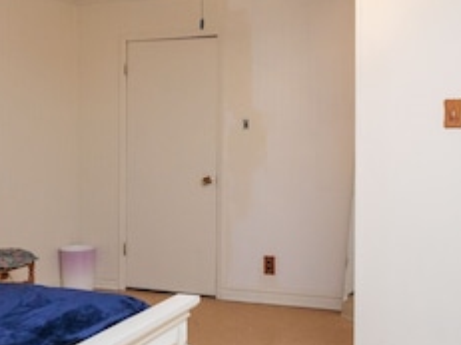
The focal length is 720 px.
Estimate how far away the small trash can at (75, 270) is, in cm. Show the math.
Endpoints: (78, 244), (78, 289)
Actual size: about 33.9 cm
Apparent size = 289 - 244 = 45 px
Depth = focal length * actual size / apparent size = 720 * 33.9 / 45 = 542.4 cm
